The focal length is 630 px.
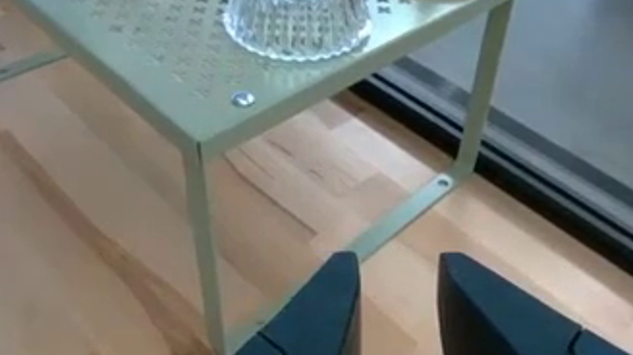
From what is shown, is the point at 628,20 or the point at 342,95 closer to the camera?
the point at 342,95

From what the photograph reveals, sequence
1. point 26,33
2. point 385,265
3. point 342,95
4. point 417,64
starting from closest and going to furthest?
point 385,265
point 342,95
point 26,33
point 417,64

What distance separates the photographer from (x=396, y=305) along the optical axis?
36.7 centimetres

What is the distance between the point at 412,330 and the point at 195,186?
167 millimetres

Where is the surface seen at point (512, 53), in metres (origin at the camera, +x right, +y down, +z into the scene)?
(0.690, -0.436, 2.161)

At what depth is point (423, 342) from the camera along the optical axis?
1.151 feet

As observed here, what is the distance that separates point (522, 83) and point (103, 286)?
1.881 meters

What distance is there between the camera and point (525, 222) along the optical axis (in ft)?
1.378

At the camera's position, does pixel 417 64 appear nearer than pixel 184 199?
No

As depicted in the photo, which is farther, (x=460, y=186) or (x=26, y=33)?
(x=26, y=33)

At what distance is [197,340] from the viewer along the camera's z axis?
0.345m

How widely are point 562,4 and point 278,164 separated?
2320mm

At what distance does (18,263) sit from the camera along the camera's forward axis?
37.7cm

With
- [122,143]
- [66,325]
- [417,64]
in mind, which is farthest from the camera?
[417,64]

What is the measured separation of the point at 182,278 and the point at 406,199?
15.8cm

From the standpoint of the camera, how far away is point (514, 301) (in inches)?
3.23

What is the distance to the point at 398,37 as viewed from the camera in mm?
297

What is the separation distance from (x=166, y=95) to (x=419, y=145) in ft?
0.848

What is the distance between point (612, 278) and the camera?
389mm

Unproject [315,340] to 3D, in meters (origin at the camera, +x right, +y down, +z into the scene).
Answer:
(0.000, 0.019, 0.072)

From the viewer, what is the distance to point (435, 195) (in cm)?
43.3

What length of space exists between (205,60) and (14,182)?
8.62 inches

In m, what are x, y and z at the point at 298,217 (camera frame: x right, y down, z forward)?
(-0.011, 0.026, 0.414)
